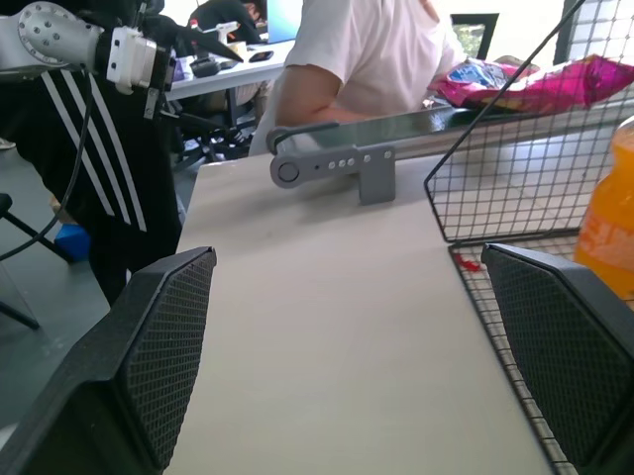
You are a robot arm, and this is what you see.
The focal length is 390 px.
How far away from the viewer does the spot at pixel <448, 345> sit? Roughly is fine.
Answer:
28 centimetres
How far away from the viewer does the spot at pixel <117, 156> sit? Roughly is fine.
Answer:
81 centimetres
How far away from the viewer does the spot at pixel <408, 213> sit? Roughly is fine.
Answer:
44 centimetres
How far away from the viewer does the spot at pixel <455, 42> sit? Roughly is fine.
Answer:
86 centimetres
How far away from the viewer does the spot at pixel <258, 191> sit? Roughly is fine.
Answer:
54 centimetres
